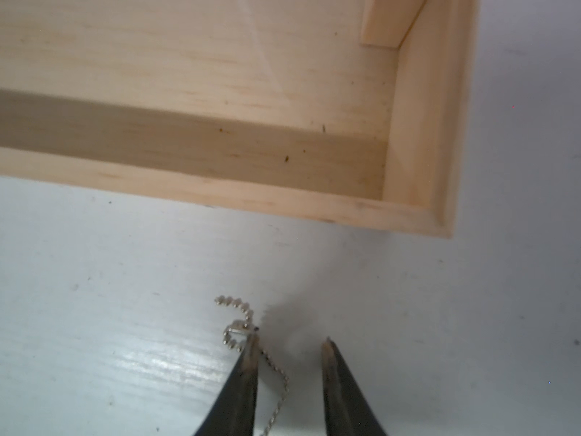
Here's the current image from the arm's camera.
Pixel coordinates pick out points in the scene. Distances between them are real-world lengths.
* **Distance (the spot at pixel x=303, y=264, the spot at pixel x=475, y=137):** 8.3 centimeters
* **the spot at pixel x=55, y=332 range from camera:** 9.9 centimeters
* **range to the spot at pixel x=475, y=137:** 9.8 centimeters
* **the spot at pixel x=515, y=119 camera depth:** 9.8 centimeters
* **the spot at pixel x=464, y=238 z distance from camera:** 9.8 centimeters
